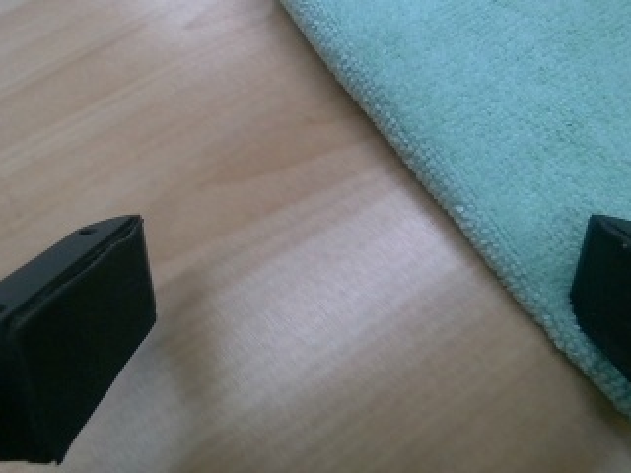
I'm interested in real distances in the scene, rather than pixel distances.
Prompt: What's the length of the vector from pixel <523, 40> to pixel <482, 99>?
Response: 0.027 metres

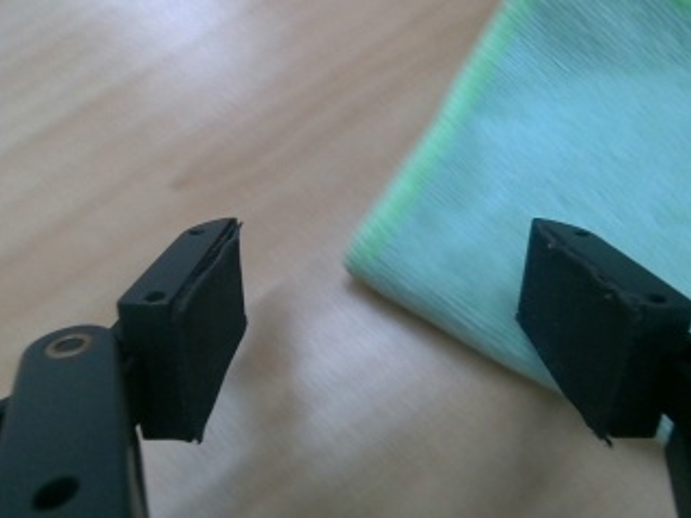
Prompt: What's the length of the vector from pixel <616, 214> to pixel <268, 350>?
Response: 0.094 metres

